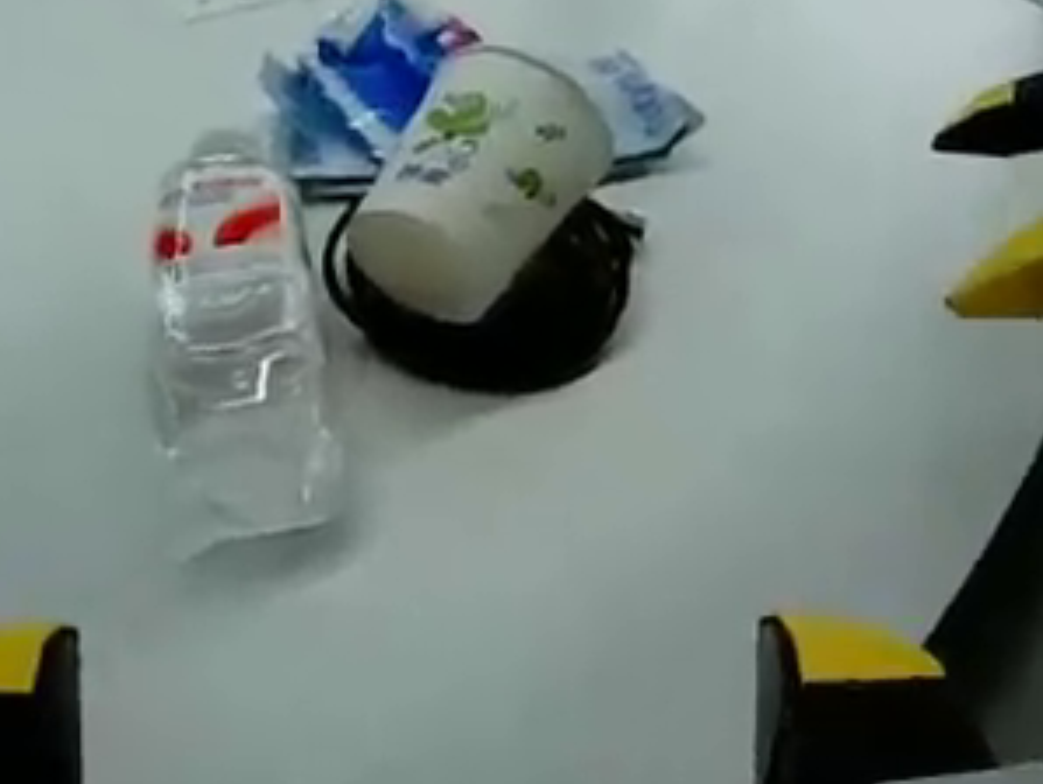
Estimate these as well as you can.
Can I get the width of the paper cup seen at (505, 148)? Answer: 57 millimetres
